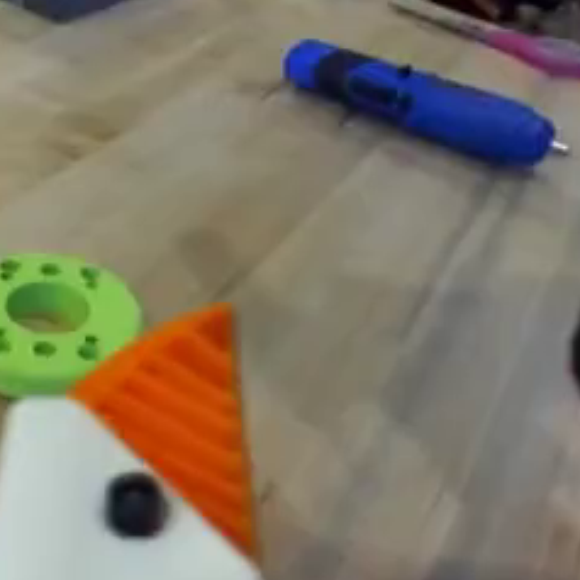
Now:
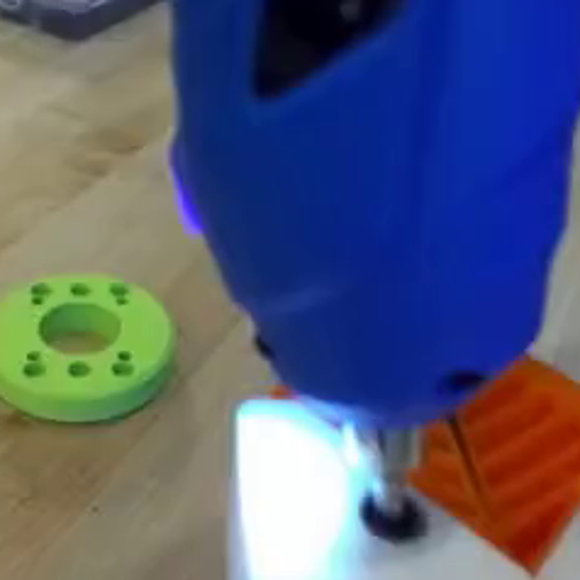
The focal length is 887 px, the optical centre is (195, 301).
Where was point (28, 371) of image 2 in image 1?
out of view
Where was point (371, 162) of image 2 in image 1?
moved
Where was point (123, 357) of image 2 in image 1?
[89, 340]
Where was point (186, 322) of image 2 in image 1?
[154, 312]
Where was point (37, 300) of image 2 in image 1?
[6, 276]
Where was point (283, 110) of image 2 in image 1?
moved
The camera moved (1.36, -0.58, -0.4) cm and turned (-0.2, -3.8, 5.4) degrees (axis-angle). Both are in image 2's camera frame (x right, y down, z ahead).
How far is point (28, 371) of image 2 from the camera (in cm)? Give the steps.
In image 1: out of view, so can't triangulate
Depth ≈ 39.1 cm
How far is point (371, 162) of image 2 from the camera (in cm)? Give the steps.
In image 1: it moved, so can't triangulate
Depth ≈ 7.0 cm
